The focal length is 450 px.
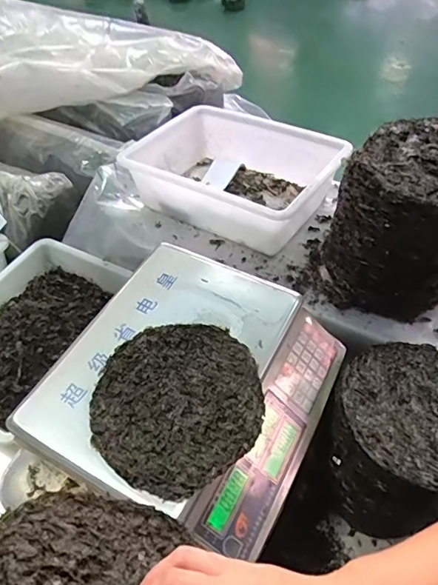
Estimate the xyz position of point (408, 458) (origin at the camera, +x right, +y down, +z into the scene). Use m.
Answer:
(0.221, 0.194, 0.527)

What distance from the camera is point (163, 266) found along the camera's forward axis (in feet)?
2.117

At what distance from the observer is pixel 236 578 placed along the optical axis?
0.273 m

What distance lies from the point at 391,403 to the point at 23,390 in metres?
0.575

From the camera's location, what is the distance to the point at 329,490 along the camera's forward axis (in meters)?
0.695

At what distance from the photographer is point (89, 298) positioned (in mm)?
907

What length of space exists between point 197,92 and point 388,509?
1.130 meters

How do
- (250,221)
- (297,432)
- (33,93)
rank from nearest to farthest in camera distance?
(297,432) → (250,221) → (33,93)

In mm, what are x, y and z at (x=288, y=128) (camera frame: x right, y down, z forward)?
(138, -328, 901)

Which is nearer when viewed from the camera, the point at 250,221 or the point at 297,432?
the point at 297,432

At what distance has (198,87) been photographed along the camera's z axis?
127.7cm

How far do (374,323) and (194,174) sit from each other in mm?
522

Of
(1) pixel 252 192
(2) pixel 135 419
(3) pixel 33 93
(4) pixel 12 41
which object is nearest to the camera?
(2) pixel 135 419

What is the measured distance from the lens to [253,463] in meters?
0.522

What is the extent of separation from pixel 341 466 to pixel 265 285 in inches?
10.31

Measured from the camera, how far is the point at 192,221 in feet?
2.803

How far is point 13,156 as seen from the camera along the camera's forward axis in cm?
119.9

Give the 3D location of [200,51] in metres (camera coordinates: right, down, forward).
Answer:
(-0.056, -0.746, 1.394)

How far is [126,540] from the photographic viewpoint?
1.077 ft

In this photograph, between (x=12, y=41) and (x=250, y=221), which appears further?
(x=12, y=41)

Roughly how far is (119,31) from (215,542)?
1.453 meters

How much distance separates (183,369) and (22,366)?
377mm

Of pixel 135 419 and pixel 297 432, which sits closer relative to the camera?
pixel 135 419
